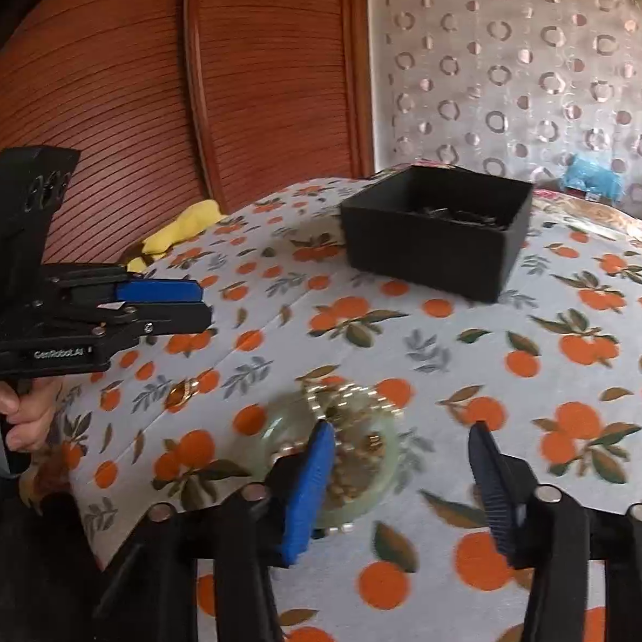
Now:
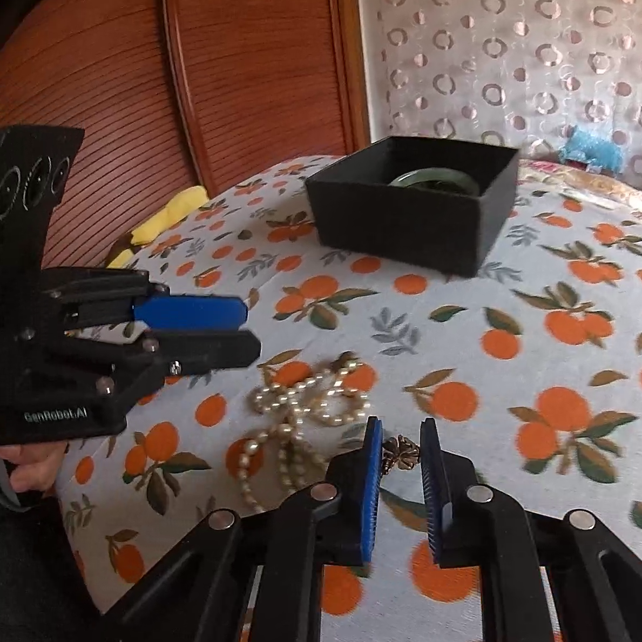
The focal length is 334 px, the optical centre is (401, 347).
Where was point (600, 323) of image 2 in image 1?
[608, 345]
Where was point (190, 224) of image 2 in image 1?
[210, 238]
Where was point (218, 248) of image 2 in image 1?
[243, 264]
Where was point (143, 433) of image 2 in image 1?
[174, 440]
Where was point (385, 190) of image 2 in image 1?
[414, 219]
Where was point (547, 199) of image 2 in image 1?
[556, 230]
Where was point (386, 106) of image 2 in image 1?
[391, 129]
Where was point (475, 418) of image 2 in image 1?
[504, 428]
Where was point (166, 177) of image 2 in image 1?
[177, 189]
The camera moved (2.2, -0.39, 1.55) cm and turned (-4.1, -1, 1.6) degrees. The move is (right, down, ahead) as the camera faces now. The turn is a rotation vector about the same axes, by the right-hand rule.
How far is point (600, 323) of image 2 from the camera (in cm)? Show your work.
Match in image 1: (608, 345)
Lens distortion: too large to triangulate
Depth ≈ 17.4 cm
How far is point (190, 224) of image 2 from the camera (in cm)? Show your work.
Match in image 1: (210, 238)
Lens distortion: too large to triangulate
Depth ≈ 32.7 cm
